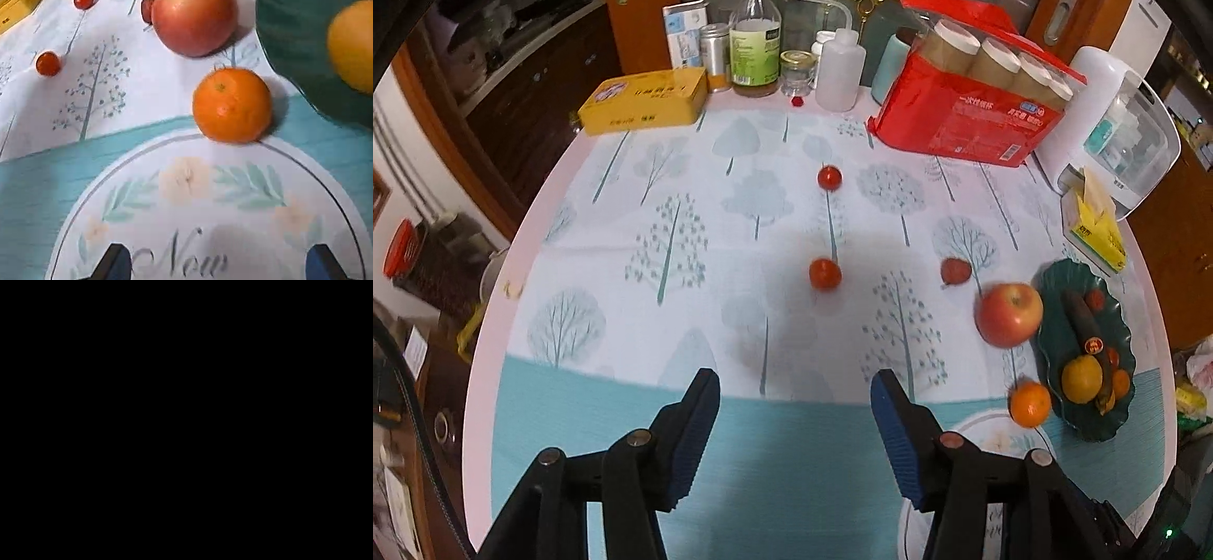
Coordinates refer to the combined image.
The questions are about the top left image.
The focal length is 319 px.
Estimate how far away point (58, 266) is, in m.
0.192
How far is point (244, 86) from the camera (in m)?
0.165
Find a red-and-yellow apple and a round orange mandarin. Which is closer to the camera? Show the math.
Red-and-yellow apple: at (199, 12), depth ≈ 19.6 cm
Round orange mandarin: at (233, 104), depth ≈ 16.2 cm
Depths: 16.2 < 19.6
Closer to the camera: round orange mandarin
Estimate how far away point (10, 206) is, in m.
0.238
